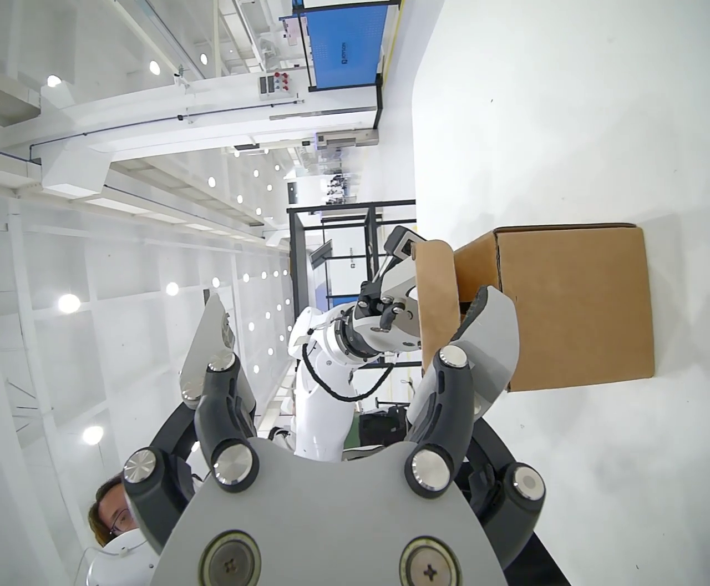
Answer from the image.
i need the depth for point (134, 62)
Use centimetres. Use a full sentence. From the viewpoint of this photo, point (134, 62) is 358.6 centimetres away.
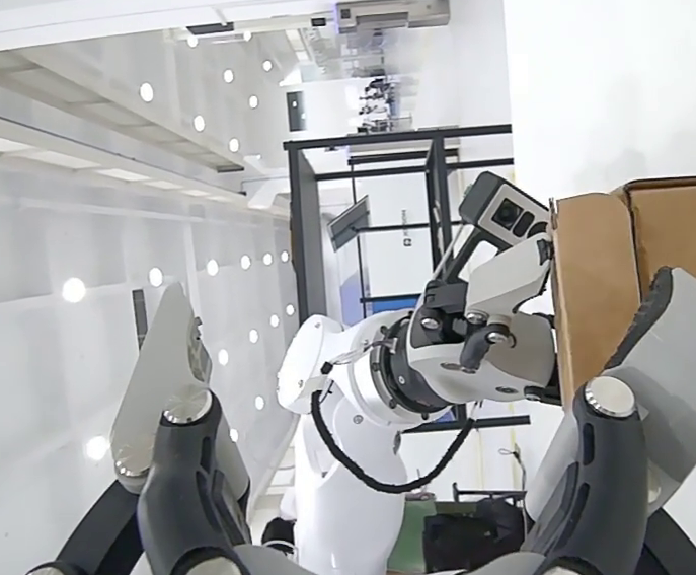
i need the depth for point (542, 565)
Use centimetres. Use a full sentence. From the viewpoint of this photo, point (542, 565) is 6.0 centimetres away.
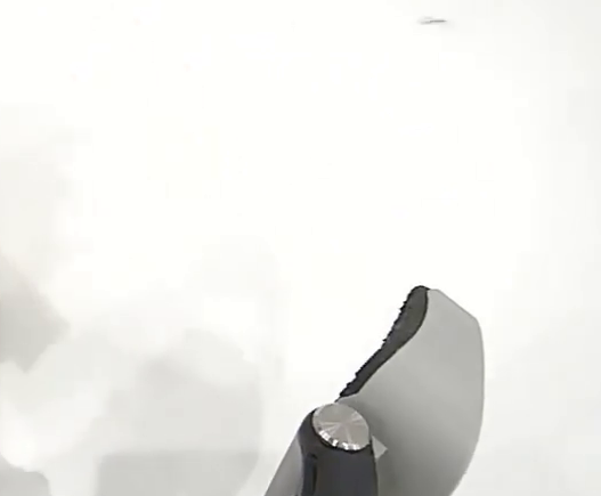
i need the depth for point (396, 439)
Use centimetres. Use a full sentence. From the viewpoint of this photo, point (396, 439) is 8.6 centimetres away.
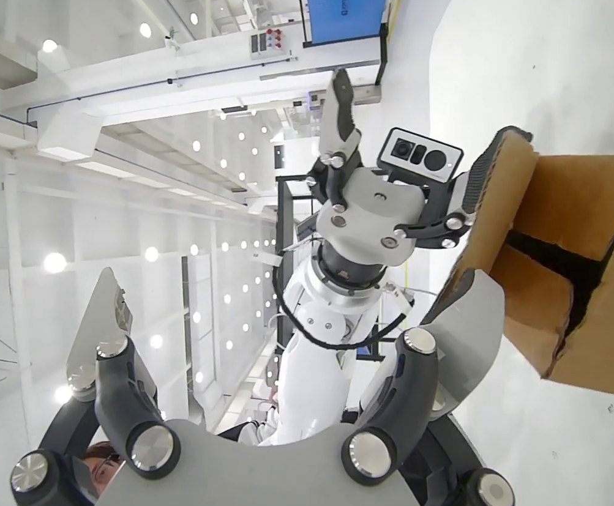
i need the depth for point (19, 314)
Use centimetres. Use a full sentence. From the viewpoint of this photo, point (19, 314) is 320.0 centimetres away.
